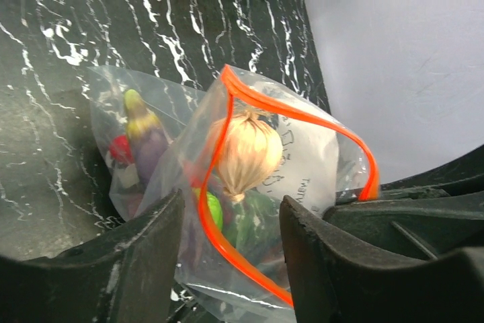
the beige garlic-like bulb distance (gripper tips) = 3cm
